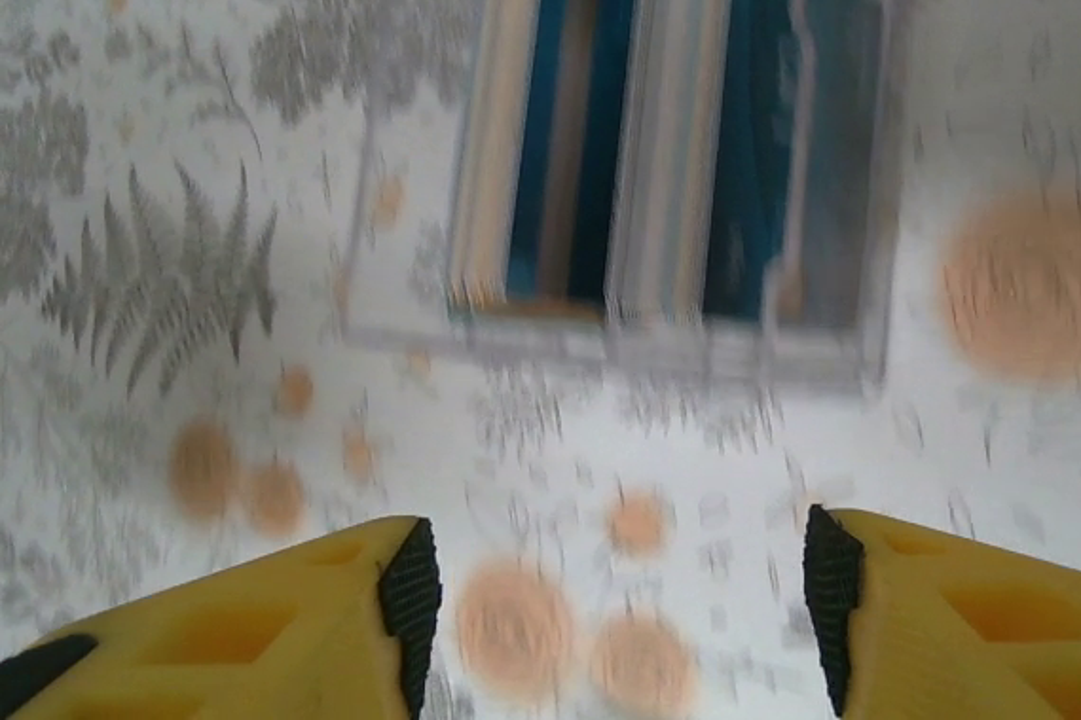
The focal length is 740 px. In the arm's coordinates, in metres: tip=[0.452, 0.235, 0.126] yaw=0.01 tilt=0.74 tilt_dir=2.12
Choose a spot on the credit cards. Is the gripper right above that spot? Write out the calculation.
Credit cards: at (759, 152)
Where the gripper would land: (800, 469)
Offset right in the image ≈ 0.006 m (as if seen from straight overhead; perspective puts the point's pixel left of the landing spot)
Offset up in the image ≈ 0.069 m
Image right, in the arm's axes = (cos(yaw), sin(yaw)) = (cos(0.01), sin(0.01)) = (1.000, 0.010)
Image up, in the arm's axes = (-sin(yaw), cos(yaw)) = (-0.010, 1.000)
Move = offset right × image right + offset up × image up = 0.006 × (1.000, 0.010) + 0.069 × (-0.010, 1.000) = (0.005, 0.069) m
Goal = tip + move = (0.452, 0.235) + (0.005, 0.069) = (0.457, 0.304) m
Length of the move = √(0.005² + 0.069²) = 0.069 m
Lined up (within 0.02 m)? 0.069 ≥ 0.02, so no
